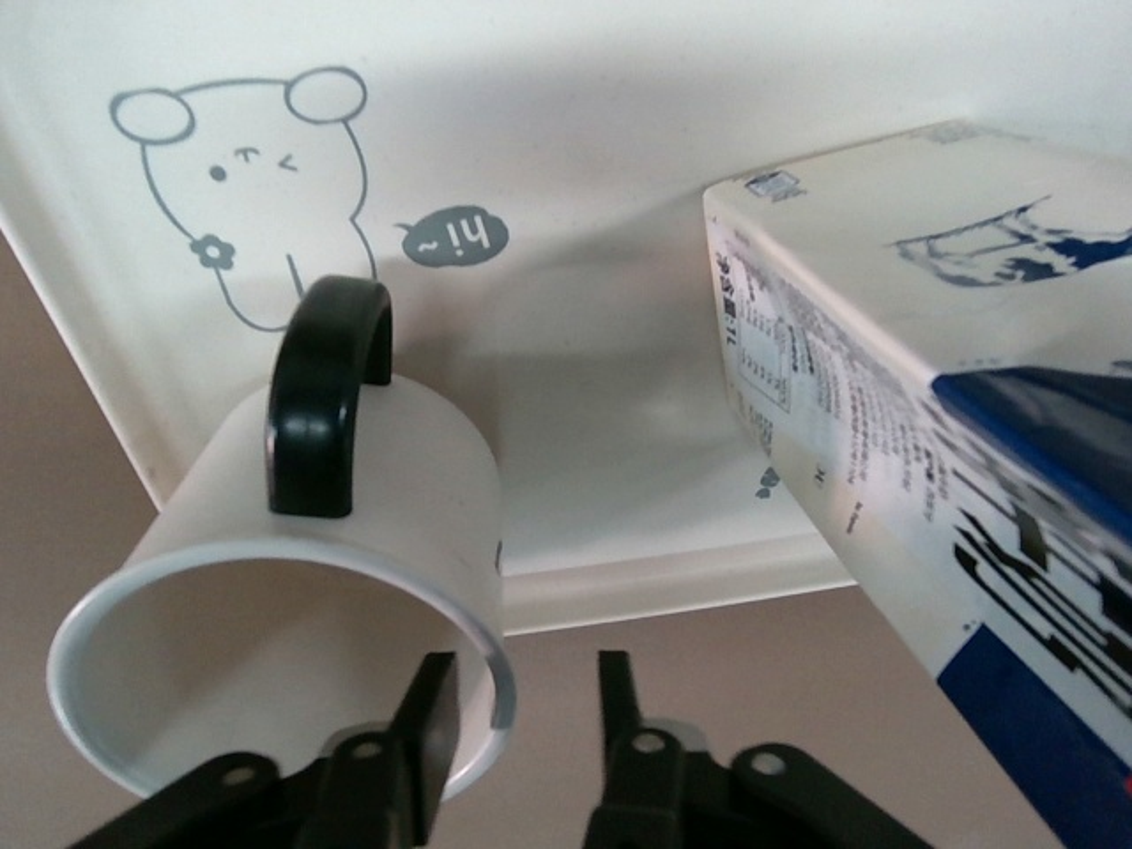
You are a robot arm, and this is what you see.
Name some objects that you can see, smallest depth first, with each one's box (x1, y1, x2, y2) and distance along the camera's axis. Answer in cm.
white and blue box: [704, 122, 1132, 847], 10.3 cm
white mug: [48, 278, 515, 796], 12.5 cm
white tray: [0, 0, 1132, 630], 17.6 cm

